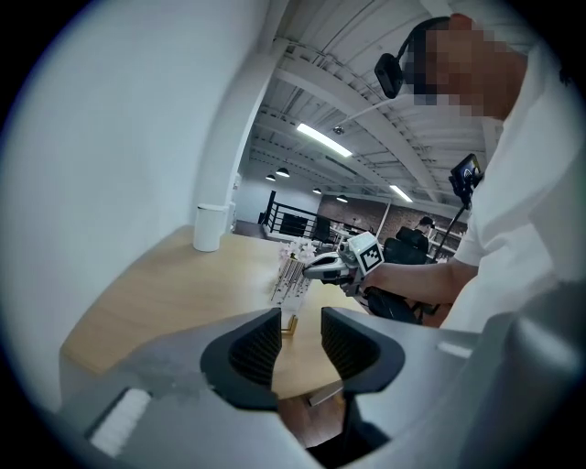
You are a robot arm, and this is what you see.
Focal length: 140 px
Query: Point to any holder, then give the depth in meters.
Result: 288,326, 0.36 meters
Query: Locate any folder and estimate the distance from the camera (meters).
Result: Not in view
